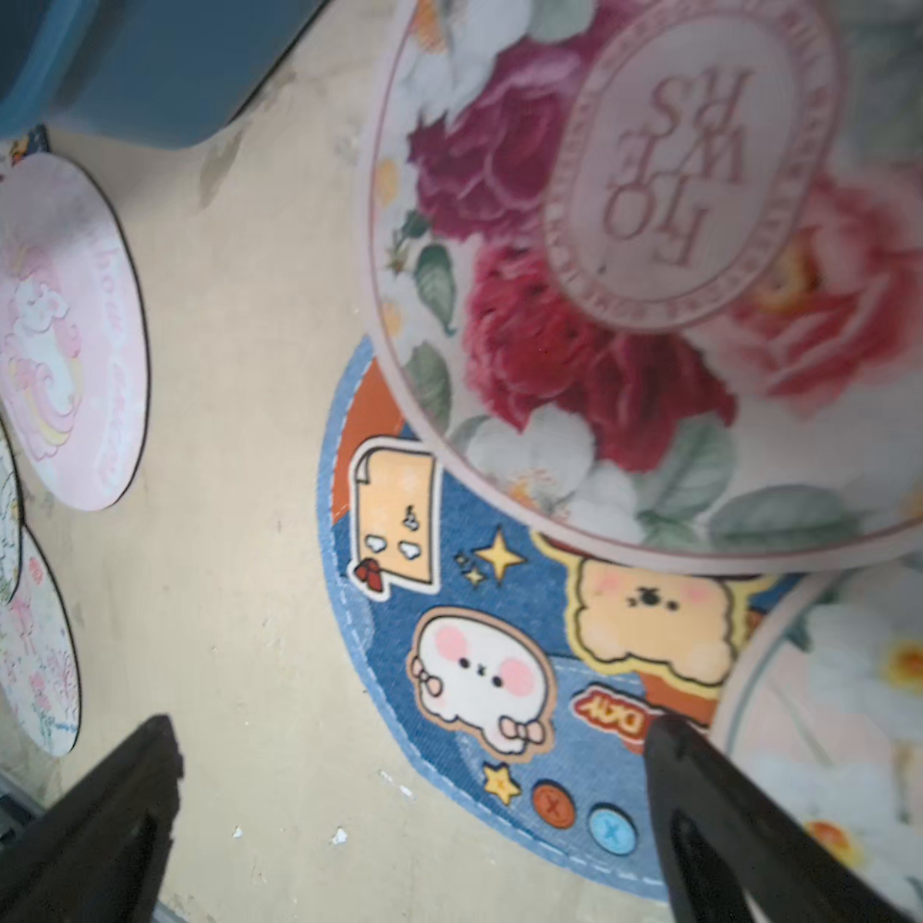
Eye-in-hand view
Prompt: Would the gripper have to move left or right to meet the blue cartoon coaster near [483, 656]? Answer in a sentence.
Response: To bring the tool in line with the blue cartoon coaster near [483, 656], nudge it right.

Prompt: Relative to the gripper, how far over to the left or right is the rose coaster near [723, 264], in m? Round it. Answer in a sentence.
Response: Centering the tool tip on the rose coaster near [723, 264] calls for a sideways translation of 0.07 m to the right.

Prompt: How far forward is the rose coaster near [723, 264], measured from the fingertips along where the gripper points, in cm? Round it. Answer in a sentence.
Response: The forward distance from the fingertips along the gripper's pointing direction to the rose coaster near [723, 264] is 6 cm.

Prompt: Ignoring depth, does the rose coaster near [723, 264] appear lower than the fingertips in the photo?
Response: No.

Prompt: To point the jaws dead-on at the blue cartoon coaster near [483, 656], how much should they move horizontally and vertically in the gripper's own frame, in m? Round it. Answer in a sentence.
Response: Aligning the claw with the blue cartoon coaster near [483, 656] in the end effector's frame takes 0.02 m to the right and 0.04 m down.

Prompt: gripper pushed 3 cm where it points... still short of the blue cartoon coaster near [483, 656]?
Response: yes

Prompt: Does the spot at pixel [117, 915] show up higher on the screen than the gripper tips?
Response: No.

